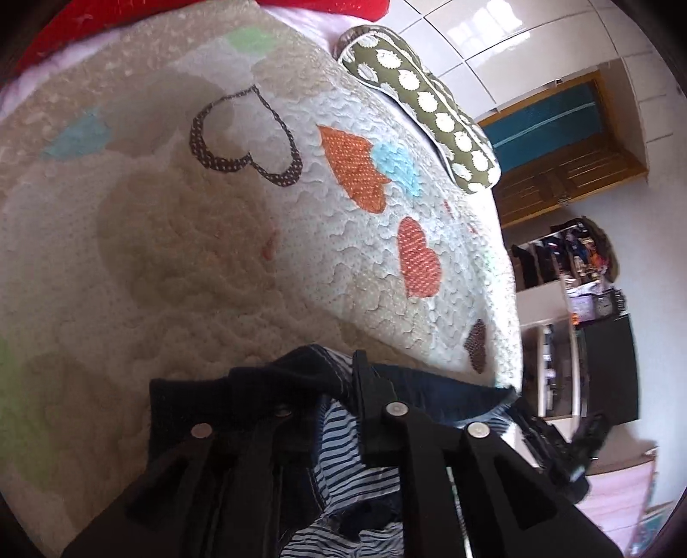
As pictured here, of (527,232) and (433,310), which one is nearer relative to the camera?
(433,310)

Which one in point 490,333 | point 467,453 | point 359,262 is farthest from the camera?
point 490,333

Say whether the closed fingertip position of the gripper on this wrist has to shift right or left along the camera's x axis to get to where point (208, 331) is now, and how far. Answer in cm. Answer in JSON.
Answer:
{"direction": "left", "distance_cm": 7.2}

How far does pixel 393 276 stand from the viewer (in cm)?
24.5

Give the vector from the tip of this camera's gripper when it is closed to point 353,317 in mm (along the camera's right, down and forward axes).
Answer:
(10, -13, 70)

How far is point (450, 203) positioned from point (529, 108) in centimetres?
276.9

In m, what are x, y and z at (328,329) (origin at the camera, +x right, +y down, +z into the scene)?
(-0.009, 0.028, 0.183)

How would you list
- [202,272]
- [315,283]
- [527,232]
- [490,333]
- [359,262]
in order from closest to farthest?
[202,272]
[315,283]
[359,262]
[490,333]
[527,232]

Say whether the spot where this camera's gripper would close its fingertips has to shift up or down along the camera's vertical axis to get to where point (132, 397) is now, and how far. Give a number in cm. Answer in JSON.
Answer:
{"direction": "down", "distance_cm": 1.9}

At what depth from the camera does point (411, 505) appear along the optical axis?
0.135ft

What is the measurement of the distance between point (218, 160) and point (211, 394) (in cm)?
15.1

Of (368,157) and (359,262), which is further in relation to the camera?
(368,157)

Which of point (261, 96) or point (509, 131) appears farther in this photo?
point (509, 131)

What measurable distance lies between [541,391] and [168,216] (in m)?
1.706

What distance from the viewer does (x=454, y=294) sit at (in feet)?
1.067

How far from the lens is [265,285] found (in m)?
0.160

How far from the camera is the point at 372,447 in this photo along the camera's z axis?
0.215 feet

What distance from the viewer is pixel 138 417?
9.1cm

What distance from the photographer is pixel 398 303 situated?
0.788 feet

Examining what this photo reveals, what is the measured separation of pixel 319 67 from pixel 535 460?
0.564 meters

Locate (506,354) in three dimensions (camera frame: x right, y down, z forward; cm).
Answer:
(31.5, 12.5, 42.0)

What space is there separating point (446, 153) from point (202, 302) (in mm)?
489

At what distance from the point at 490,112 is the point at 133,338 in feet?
9.150

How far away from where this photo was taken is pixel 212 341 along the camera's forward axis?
0.424 feet

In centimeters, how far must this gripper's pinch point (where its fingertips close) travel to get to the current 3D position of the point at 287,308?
5.4

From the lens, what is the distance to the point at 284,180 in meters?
0.191

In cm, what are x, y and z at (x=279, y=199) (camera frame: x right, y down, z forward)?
(-4.5, -6.6, 18.3)
